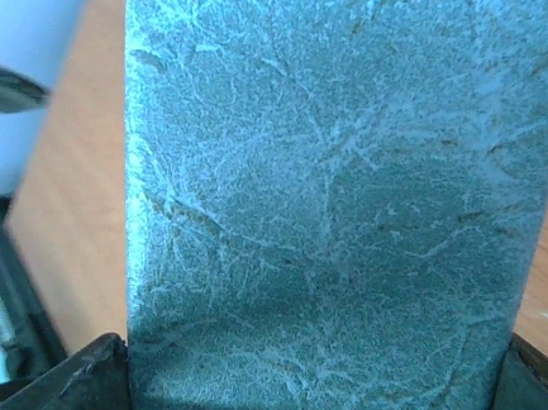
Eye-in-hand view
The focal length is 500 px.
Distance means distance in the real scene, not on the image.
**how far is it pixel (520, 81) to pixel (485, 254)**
Approximately 0.03 m.

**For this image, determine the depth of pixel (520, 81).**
Approximately 0.07 m.

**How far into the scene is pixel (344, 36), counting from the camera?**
Approximately 0.07 m.

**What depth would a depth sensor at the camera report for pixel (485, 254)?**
Approximately 0.08 m.

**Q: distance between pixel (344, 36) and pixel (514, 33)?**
Approximately 0.02 m.

